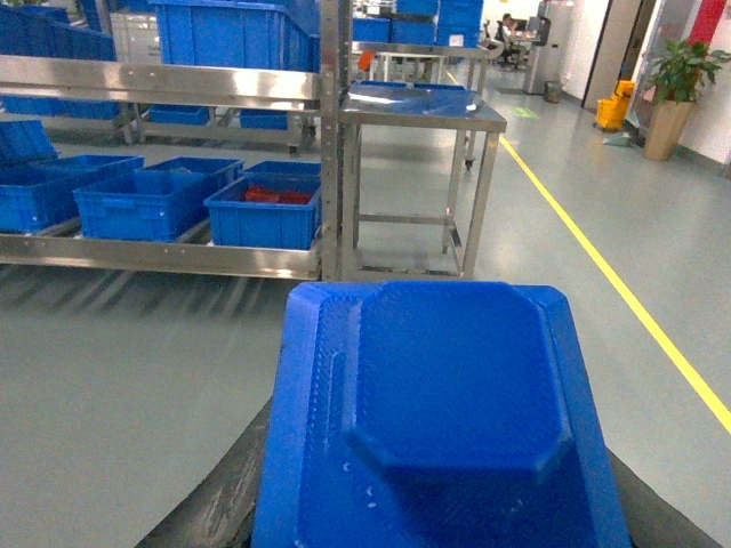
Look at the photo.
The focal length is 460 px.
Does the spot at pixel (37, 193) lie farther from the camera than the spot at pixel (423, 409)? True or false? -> true
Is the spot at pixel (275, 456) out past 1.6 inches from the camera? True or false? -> true
